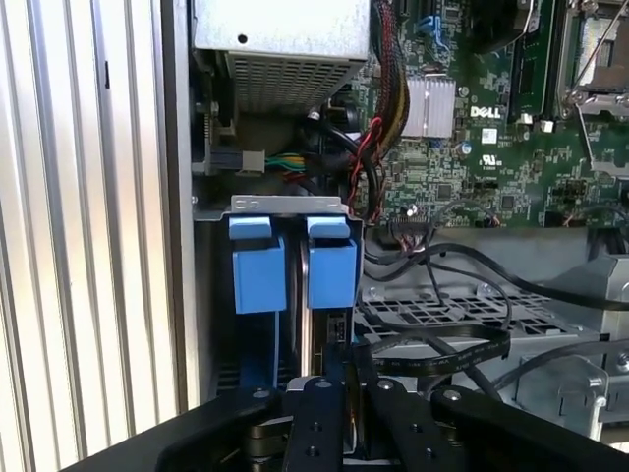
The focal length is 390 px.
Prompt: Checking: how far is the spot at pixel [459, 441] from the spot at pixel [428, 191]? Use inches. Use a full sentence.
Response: The spot at pixel [428, 191] lies at a distance from the spot at pixel [459, 441] of about 9.5 inches.

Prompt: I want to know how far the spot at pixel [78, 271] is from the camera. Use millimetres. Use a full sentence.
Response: From the viewpoint of this photo, the spot at pixel [78, 271] is 287 millimetres away.

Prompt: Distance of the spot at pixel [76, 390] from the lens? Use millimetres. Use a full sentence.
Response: Measured from the camera, the spot at pixel [76, 390] is 299 millimetres away.

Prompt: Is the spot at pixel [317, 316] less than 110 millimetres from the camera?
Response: no

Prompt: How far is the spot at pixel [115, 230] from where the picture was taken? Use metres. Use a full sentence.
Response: From the lens, the spot at pixel [115, 230] is about 0.288 metres away.

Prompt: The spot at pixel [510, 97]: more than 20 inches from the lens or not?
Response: no

